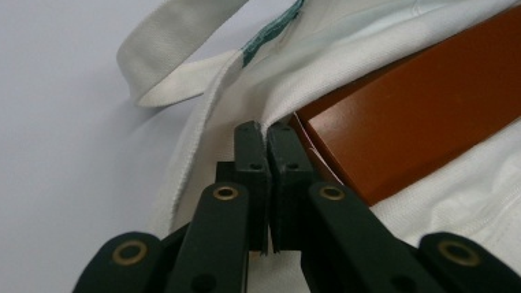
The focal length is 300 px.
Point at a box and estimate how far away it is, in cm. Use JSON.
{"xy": [421, 117], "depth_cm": 10.8}
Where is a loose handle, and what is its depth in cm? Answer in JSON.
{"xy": [203, 21], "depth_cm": 11.4}
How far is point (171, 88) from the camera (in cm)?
17.9
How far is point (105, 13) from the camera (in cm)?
21.2
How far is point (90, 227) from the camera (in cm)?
13.9
